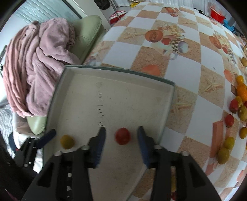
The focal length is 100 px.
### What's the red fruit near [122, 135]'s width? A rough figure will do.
about 22 mm

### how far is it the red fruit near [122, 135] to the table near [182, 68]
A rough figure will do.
about 146 mm

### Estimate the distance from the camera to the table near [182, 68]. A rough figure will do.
about 128 mm

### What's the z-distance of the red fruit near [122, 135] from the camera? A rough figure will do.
about 122 mm

